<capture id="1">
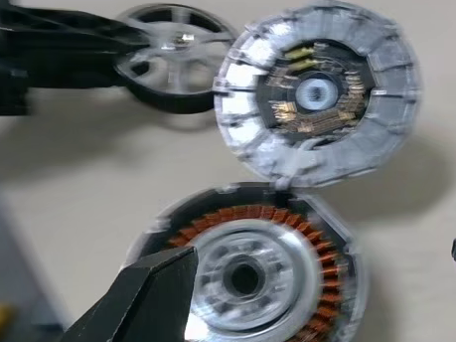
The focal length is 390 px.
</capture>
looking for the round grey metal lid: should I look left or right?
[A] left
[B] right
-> B
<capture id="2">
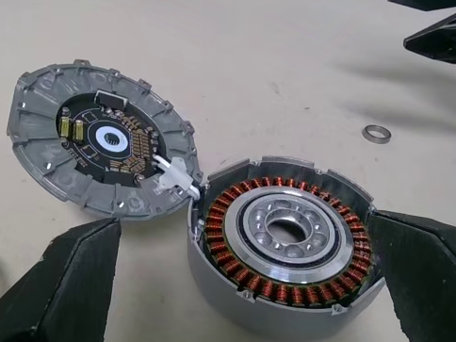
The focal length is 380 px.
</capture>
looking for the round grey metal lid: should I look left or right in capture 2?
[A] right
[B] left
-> B
